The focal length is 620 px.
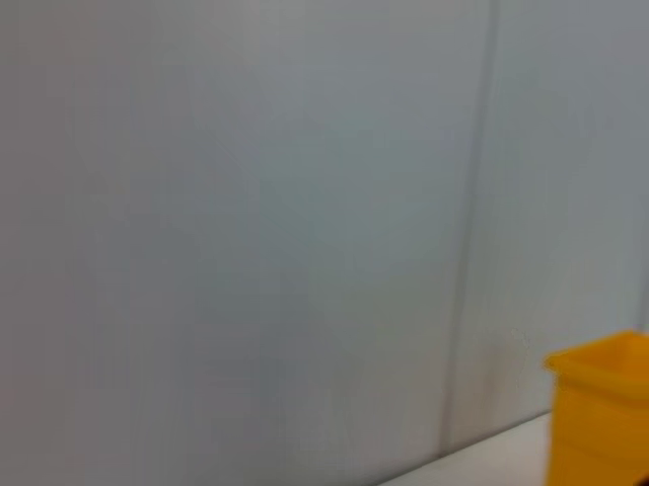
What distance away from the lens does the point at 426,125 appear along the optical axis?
473mm

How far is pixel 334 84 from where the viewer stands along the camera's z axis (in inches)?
15.95

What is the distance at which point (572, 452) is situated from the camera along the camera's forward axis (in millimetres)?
454

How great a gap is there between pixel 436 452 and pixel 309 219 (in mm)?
276

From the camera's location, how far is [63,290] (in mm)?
315

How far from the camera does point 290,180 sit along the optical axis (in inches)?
15.59

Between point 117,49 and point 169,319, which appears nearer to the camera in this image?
point 117,49

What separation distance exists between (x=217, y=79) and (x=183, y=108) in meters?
0.03

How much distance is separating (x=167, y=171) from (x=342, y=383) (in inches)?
8.41

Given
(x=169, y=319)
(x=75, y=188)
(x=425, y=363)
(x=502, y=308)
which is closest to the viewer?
(x=75, y=188)

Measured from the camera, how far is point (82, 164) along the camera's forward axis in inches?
12.18

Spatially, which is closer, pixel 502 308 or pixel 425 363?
pixel 425 363

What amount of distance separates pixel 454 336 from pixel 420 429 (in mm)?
86

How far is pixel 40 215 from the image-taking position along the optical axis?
301 mm

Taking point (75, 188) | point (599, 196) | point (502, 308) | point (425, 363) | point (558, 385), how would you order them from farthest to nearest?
point (599, 196) > point (502, 308) > point (425, 363) > point (558, 385) > point (75, 188)

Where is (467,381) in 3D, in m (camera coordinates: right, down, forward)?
(0.140, 0.126, 0.576)

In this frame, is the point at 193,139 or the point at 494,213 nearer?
the point at 193,139

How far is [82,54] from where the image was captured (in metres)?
0.30

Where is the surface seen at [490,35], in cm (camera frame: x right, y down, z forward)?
(14.0, -17.1, 50.7)

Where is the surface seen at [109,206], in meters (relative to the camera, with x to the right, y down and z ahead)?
(-0.108, -0.021, 0.322)

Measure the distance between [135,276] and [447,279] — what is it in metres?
0.28

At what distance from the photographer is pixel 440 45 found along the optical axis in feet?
1.53

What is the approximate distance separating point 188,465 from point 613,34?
1.947 ft
